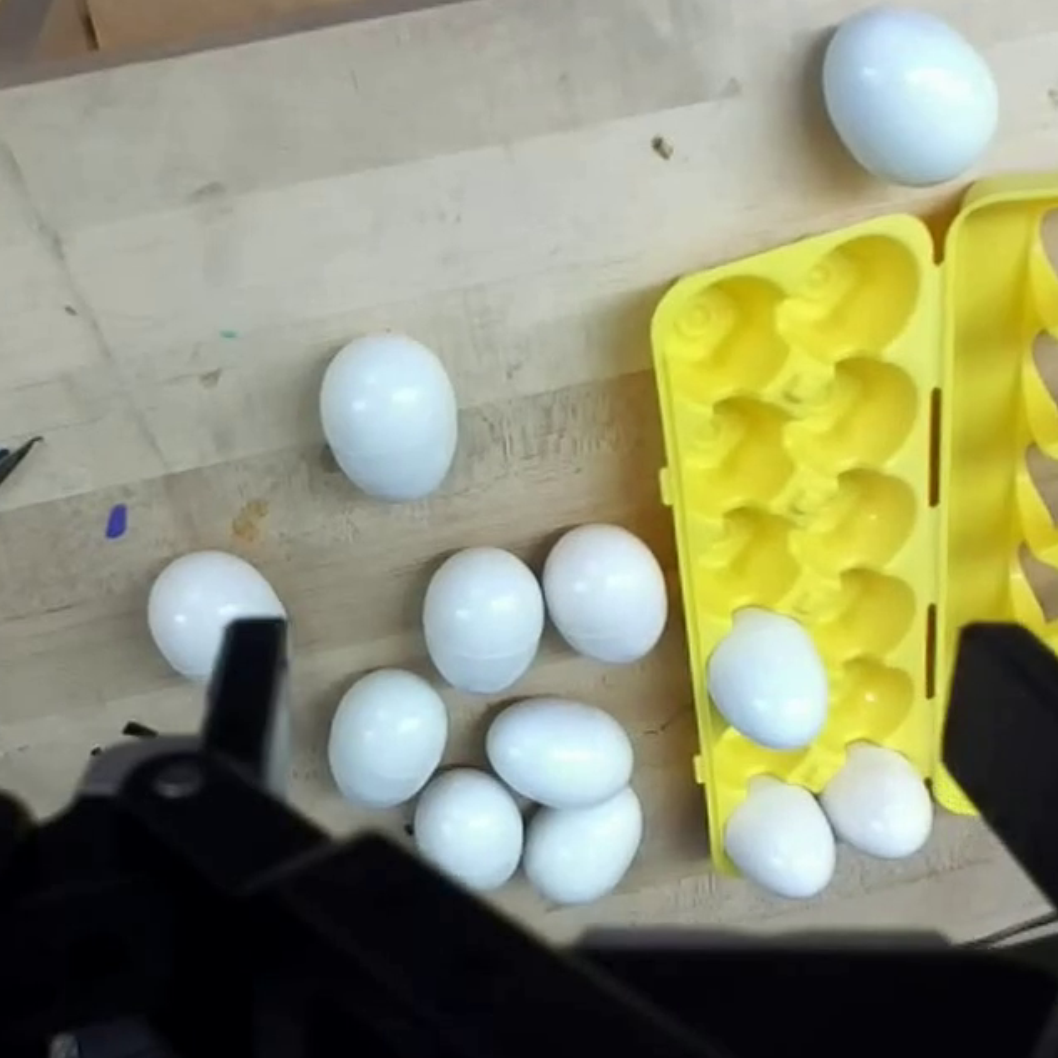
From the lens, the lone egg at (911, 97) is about 15.2 inches away.
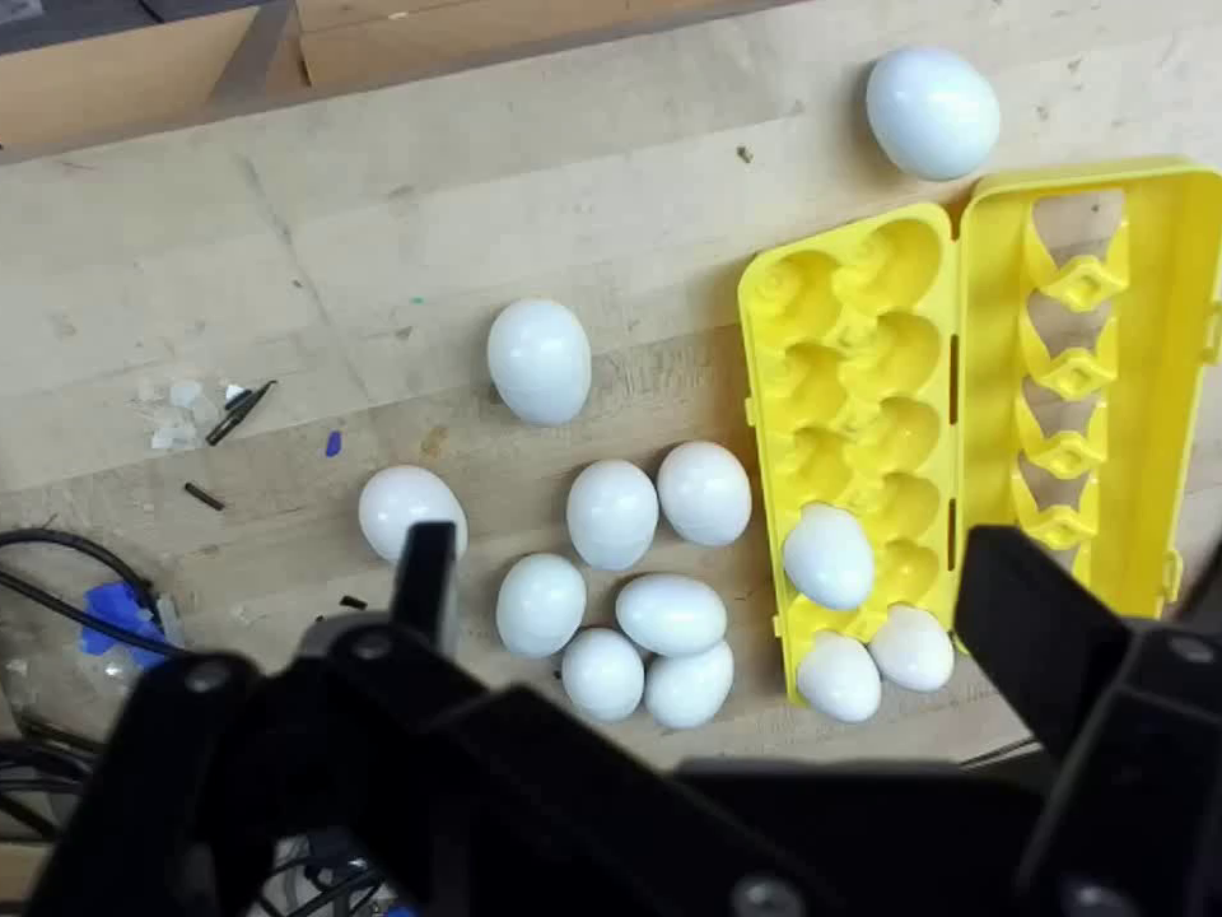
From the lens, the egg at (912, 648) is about 20.8 inches away.
